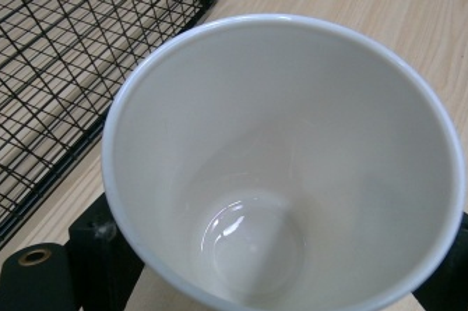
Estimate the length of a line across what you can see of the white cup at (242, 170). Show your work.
Real size ≈ 5.9 cm
Endpoints: (104, 170), (463, 170)
Apparent size = 463 - 104 = 359 px
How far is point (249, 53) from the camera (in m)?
0.070
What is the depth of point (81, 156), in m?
0.177
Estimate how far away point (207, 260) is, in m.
0.122
